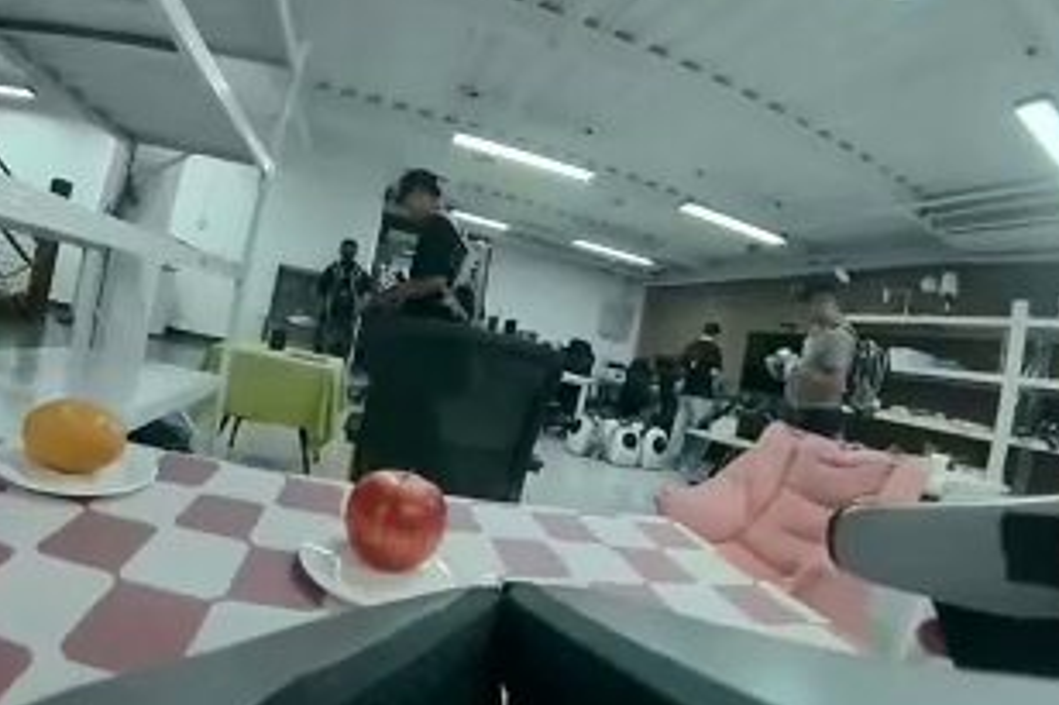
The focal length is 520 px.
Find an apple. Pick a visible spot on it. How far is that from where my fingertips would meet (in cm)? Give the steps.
Where the fingertips would meet: at (536, 582), depth ≈ 11.0 cm
Apple: at (400, 514), depth ≈ 37.3 cm
Ahead = object depth - fingertip depth = 37.3 - 11.0 = 26.3 cm
Right of the fingertips ≈ -8.3 cm
Down from the fingertips ≈ 7.4 cm
Straight-line distance = sqrt(ahead^2 + right^2 + down^2) = sqrt(26.3^2 + (-8.3)^2 + 7.4^2) = 28.6 cm
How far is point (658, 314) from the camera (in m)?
5.55
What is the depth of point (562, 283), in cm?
545.6
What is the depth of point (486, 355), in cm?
127.0
